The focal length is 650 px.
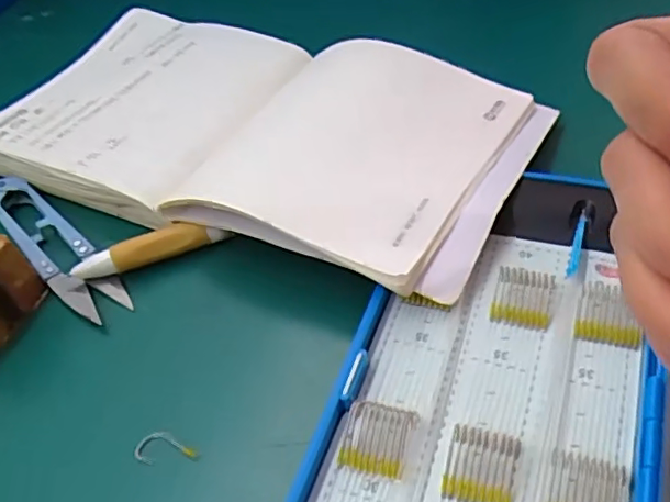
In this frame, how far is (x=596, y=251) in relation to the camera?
224 millimetres

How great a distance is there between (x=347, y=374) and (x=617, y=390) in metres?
0.080

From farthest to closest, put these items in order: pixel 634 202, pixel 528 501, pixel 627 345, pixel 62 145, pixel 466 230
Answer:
pixel 62 145, pixel 466 230, pixel 627 345, pixel 528 501, pixel 634 202

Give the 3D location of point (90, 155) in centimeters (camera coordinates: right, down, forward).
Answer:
(-10.6, -4.1, 28.6)

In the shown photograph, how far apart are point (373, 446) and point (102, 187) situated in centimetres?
16.2

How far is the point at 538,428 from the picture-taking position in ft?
0.603

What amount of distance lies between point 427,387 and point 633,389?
6.0 cm

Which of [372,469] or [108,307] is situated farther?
[108,307]

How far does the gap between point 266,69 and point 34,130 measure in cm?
11.2

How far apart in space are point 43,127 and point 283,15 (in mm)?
213

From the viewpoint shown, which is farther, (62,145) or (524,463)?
(62,145)

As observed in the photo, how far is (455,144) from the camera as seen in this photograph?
0.258 metres

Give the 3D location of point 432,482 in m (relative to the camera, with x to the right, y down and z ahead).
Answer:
(0.027, 0.064, 0.177)

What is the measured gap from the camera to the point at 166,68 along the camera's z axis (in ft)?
1.080

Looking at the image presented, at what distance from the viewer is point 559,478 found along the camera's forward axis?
17.2 cm

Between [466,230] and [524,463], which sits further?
[466,230]

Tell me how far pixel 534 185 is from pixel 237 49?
17.5cm

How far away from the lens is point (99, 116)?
1.010 feet

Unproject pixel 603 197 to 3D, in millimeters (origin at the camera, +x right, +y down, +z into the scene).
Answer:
(99, -20, 235)

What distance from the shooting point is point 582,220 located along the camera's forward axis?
227 millimetres

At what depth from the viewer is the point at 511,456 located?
0.180m

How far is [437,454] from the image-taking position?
0.602ft

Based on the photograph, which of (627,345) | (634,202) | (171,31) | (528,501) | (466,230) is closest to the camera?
(634,202)
